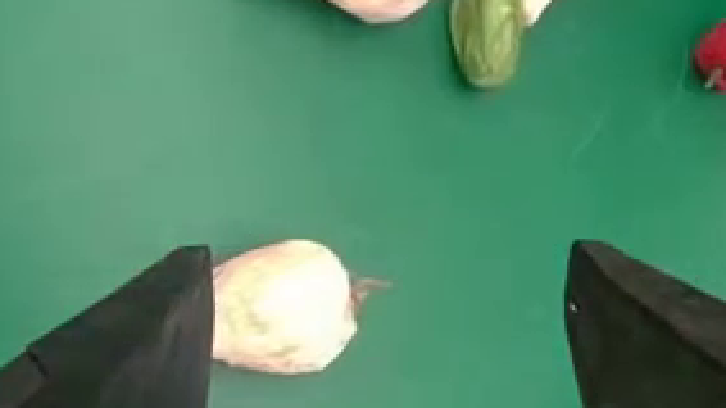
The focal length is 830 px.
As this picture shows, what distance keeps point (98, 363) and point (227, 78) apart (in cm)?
22.1

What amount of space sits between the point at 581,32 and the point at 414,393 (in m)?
0.16

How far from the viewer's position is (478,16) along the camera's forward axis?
308 mm

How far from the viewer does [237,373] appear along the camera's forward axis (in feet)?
0.89

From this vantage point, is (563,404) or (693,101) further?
(693,101)

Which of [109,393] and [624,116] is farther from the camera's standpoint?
[624,116]

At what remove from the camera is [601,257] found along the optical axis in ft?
0.33

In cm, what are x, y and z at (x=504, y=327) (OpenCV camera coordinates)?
(5.1, 4.5, 31.2)

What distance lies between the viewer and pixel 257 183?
0.28 meters

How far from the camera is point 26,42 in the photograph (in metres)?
0.26

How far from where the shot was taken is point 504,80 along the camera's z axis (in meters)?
0.32

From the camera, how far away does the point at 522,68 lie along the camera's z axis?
0.33 meters

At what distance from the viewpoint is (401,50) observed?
1.023ft

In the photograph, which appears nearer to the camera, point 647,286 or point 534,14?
point 647,286

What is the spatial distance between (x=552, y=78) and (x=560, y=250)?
6.9cm

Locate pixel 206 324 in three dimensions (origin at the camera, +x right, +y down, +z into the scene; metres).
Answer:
(-0.018, 0.014, 0.095)

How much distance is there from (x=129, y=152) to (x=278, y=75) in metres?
0.06

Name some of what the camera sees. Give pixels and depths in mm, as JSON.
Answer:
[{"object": "white garlic bulb", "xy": [283, 304], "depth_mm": 246}]
